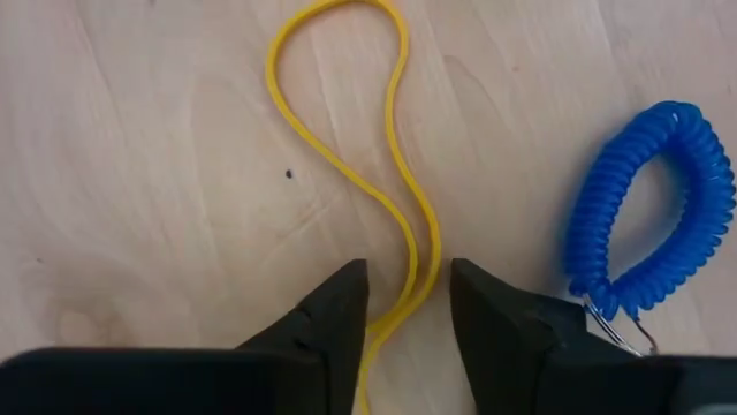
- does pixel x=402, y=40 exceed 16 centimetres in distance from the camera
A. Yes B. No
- B
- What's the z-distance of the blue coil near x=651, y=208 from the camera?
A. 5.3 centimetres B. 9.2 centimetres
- B
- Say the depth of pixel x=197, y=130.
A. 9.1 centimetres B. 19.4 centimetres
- A
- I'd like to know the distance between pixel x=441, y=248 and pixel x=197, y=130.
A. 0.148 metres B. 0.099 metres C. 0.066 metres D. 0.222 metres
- C
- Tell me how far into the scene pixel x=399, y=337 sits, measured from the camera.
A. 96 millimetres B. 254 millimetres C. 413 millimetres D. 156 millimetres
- A
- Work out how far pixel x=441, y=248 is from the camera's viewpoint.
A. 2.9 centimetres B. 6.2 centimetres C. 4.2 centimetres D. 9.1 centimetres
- D
